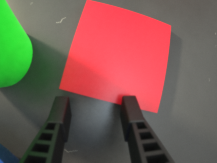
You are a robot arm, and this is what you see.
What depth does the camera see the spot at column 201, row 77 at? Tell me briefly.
Depth: 12.2 centimetres.
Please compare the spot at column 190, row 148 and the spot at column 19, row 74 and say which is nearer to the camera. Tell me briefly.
Going with the spot at column 19, row 74.
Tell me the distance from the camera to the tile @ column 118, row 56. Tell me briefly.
10.5 centimetres.
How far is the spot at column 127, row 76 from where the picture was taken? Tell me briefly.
It's about 10.5 centimetres away.
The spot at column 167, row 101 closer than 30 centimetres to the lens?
yes
